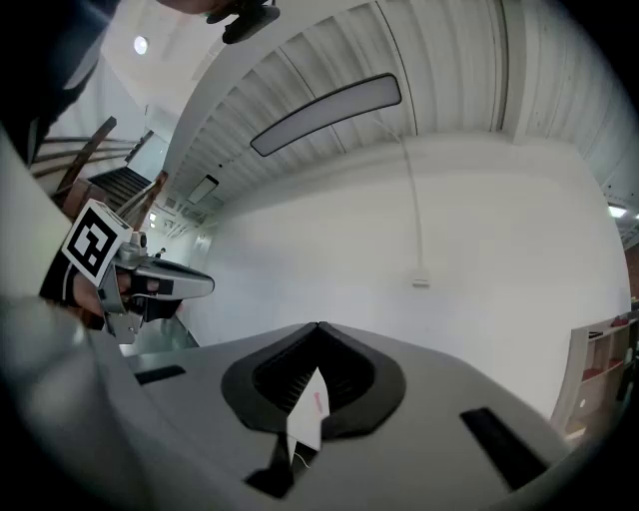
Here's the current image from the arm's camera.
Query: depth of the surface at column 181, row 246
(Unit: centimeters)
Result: around 337.6 cm
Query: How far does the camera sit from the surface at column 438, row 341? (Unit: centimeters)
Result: around 53.6 cm
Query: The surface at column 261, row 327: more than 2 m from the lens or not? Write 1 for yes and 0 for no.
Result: 0
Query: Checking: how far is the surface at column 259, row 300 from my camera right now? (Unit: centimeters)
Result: around 123.7 cm
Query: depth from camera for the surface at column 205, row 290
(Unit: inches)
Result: around 6.4 in
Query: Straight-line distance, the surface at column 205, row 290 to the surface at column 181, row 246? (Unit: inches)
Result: around 194.4 in
